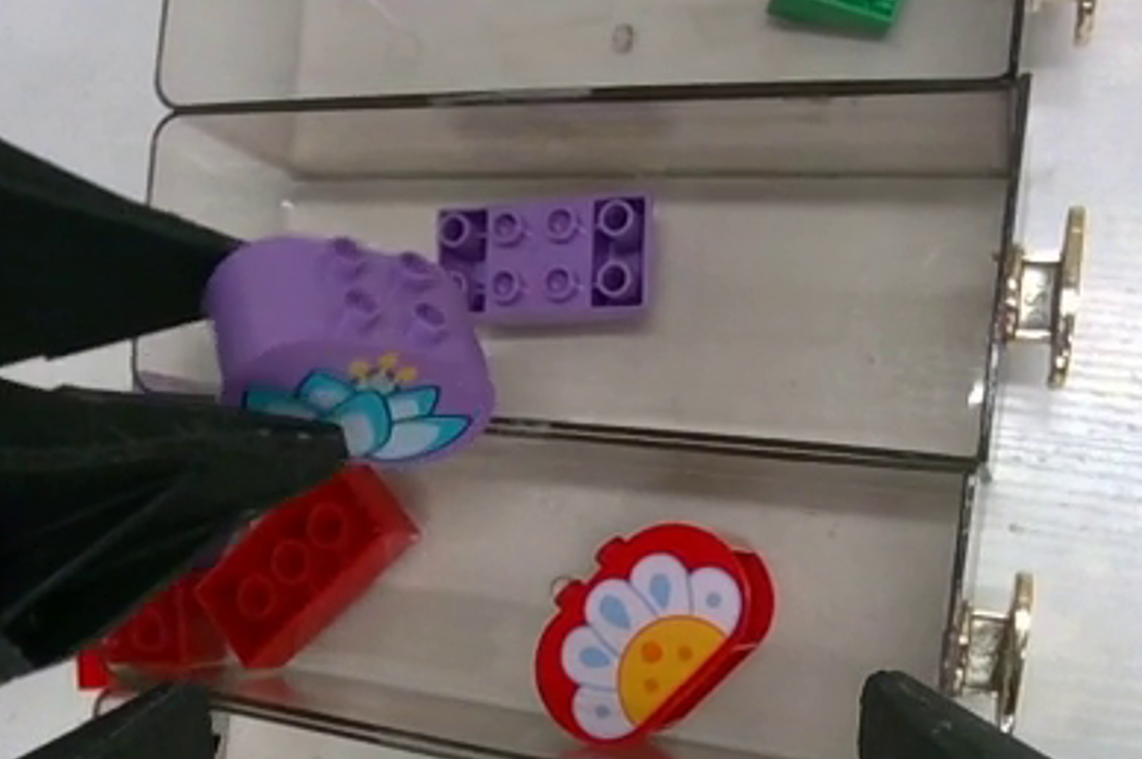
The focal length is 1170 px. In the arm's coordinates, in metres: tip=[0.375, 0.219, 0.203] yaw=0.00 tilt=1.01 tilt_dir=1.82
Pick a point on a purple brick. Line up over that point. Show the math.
Purple brick: pixel (531, 263)
Spot straight below the gripper: (798, 673)
Error right in the picture ≈ -0.065 m
Error up in the picture ≈ 0.113 m
Picture right, in the arm's axes = (cos(yaw), sin(yaw)) = (cos(0.00), sin(0.00)) = (1.000, 0.000)
Picture up, in the arm's axes = (-sin(yaw), cos(yaw)) = (0.000, 1.000)
Move = error right × picture right + error up × picture up = -0.065 × (1.000, 0.000) + 0.113 × (0.000, 1.000) = (-0.065, 0.113) m
Goal = tip + move = (0.375, 0.219) + (-0.065, 0.113) = (0.310, 0.332) m
Length of the move = √((-0.065)² + 0.113²) = 0.130 m
Lined up to begin with (within 0.02 m)? 0.130 ≥ 0.02, so no
